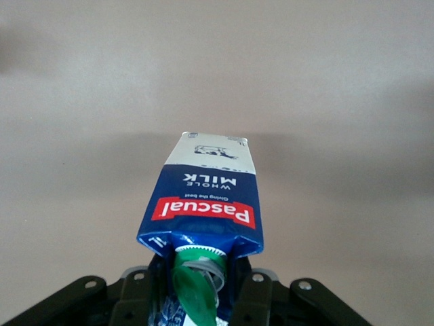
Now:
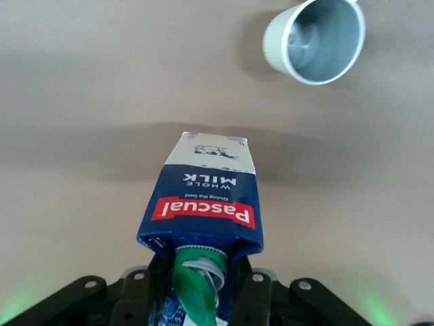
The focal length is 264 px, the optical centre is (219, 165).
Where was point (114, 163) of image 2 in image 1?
[269, 211]
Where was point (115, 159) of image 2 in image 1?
[269, 208]
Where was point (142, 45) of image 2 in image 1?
[295, 130]
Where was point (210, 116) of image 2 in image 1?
[339, 173]
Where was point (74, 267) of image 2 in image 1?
hidden
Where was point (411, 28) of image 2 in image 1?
out of view
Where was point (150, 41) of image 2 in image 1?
[301, 127]
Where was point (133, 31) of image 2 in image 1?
[290, 122]
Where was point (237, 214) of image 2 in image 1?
moved
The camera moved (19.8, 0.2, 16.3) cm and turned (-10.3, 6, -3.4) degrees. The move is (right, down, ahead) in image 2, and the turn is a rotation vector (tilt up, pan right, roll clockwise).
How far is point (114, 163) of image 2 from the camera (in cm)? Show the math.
In image 1: (269, 211)
Lens distortion: small
With the camera's turn undone = (269, 211) rotated by (10.3, -6, 3.4) degrees = (239, 165)
Disparity in x = 239 - 114 = 125 px
Pixels from centre = 239 - 219 = 20 px
Depth = (focal length × move right - pixels from centre × move ahead) / disparity = (264 × 19.8 - 20 × 16.3) / 125 = (5227.2 - 326) / 125 = 4901.2 / 125 = 39.2 cm
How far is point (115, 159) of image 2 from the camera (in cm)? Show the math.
In image 1: (269, 208)
Lens distortion: small
With the camera's turn undone = (269, 208) rotated by (10.3, -6, 3.4) degrees = (239, 162)
Disparity in x = 239 - 115 = 124 px
Pixels from centre = 239 - 219 = 20 px
Depth = (focal length × move right - pixels from centre × move ahead) / disparity = (264 × 19.8 - 20 × 16.3) / 124 = (5227.2 - 326) / 124 = 4901.2 / 124 = 39.5 cm
